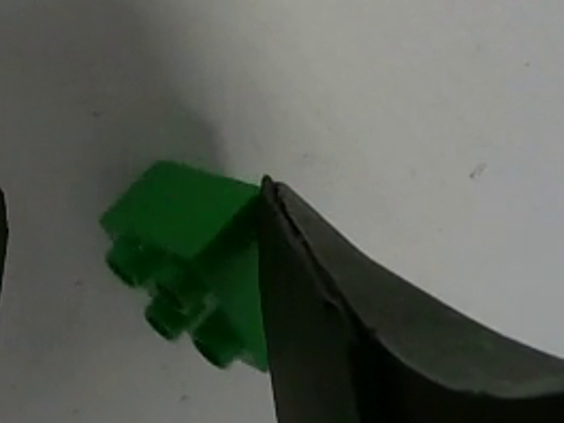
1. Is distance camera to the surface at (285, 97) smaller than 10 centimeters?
No
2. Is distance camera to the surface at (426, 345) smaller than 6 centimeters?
No
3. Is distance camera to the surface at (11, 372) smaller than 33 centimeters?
Yes
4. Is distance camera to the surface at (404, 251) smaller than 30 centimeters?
Yes
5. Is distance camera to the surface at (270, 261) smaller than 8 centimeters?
No
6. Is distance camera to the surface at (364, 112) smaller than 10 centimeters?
No
